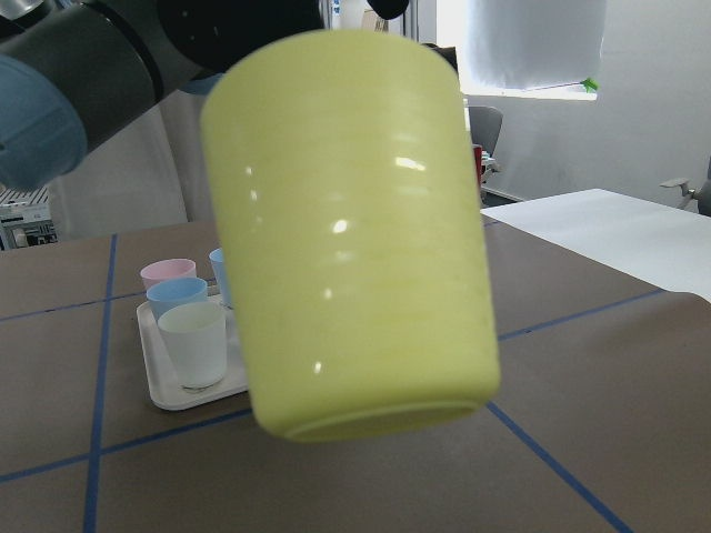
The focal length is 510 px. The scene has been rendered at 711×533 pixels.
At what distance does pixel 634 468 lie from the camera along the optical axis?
0.462 metres

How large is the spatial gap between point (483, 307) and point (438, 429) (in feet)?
1.391

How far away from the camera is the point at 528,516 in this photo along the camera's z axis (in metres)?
0.421

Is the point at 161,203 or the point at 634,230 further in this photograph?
the point at 161,203

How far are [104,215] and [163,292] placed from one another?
1.212 m

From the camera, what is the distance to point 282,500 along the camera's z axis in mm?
451

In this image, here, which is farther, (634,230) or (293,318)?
(634,230)

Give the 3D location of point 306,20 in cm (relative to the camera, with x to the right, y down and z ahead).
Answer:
(-2.2, -10.7, 22.6)

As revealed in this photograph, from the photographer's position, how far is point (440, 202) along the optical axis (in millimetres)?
131

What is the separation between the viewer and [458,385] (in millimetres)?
119

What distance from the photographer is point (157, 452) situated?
1.691ft

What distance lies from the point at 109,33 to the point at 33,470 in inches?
16.41

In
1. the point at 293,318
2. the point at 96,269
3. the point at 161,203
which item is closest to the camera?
the point at 293,318

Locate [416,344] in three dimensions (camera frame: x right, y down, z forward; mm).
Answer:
(14, 18, 118)

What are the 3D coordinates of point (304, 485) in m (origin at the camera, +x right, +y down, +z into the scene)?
(-0.047, 0.200, 0.465)

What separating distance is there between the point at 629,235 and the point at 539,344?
2.610 feet

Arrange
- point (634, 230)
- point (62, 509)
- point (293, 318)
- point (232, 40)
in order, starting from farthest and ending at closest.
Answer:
point (634, 230), point (62, 509), point (232, 40), point (293, 318)

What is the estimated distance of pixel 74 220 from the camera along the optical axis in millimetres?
1711

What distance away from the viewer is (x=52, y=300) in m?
0.879

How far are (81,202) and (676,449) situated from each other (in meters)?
1.758

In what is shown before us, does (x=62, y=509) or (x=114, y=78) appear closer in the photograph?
(x=114, y=78)

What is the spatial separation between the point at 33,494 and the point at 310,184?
50.8 cm

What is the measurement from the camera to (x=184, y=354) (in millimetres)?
586
